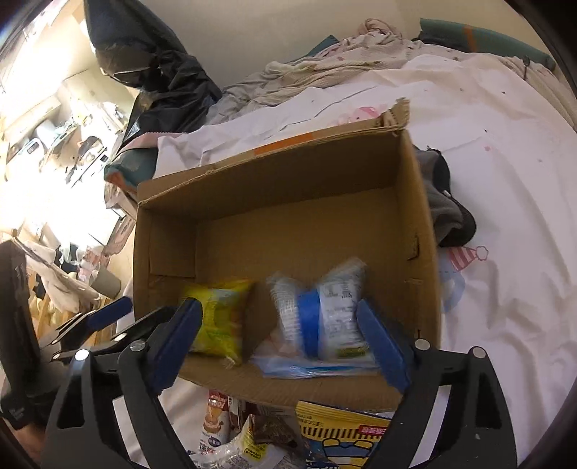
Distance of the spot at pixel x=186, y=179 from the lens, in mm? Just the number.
307
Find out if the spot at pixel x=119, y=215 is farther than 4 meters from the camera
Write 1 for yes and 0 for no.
0
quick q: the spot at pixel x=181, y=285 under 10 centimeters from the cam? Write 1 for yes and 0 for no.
0
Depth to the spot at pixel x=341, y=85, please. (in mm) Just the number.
578
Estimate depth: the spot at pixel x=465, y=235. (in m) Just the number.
0.172
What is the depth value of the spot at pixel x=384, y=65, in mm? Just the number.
510
